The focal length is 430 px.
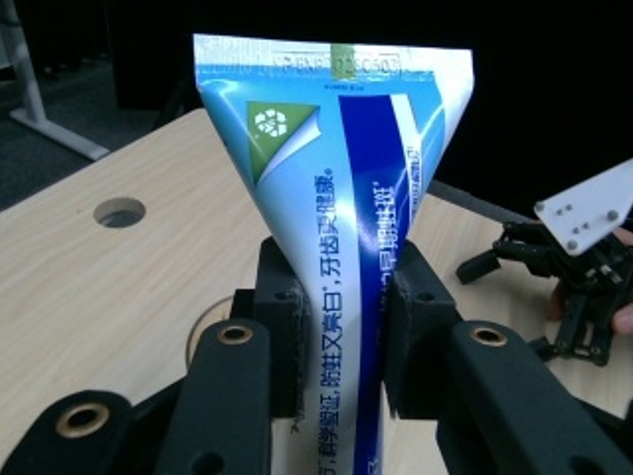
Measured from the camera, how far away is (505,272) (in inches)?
18.17

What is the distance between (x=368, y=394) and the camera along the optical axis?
0.089 meters

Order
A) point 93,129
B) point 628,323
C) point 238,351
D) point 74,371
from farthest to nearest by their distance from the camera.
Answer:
point 93,129, point 628,323, point 74,371, point 238,351

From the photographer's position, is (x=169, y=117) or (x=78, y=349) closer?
(x=78, y=349)

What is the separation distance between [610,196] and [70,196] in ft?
1.571

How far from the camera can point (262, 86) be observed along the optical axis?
87 mm

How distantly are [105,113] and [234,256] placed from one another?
1.785 metres

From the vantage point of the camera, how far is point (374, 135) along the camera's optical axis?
0.087 meters

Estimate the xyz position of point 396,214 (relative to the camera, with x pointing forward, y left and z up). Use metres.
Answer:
(0.086, -0.016, 0.005)

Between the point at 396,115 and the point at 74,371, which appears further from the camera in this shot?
the point at 74,371

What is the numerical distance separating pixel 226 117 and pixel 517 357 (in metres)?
0.067

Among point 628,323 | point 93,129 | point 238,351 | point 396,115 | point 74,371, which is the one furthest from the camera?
point 93,129

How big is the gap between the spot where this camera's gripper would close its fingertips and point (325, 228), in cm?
3.1

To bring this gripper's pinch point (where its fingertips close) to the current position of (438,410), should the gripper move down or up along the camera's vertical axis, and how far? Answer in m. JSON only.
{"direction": "down", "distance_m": 0.025}

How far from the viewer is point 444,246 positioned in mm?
477

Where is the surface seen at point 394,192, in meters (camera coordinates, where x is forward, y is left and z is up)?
(0.086, -0.015, 0.009)

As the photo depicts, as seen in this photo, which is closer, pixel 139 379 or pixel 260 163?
pixel 260 163

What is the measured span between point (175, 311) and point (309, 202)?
29.6cm

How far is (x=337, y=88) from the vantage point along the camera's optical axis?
0.293ft

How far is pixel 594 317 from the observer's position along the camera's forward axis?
0.339m

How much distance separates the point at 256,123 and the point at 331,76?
0.020 m

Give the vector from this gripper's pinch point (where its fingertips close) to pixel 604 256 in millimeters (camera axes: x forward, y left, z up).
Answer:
(211, -208, -6)

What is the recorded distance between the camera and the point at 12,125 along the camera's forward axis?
1.671 meters

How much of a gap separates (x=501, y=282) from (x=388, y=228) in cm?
40.6

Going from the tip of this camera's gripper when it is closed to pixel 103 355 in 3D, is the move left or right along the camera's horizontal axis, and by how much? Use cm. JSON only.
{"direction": "left", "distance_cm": 16.1}

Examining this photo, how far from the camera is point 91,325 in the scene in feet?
1.066

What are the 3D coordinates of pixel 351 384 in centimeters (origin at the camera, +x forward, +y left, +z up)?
(8.8, -0.7, -3.0)
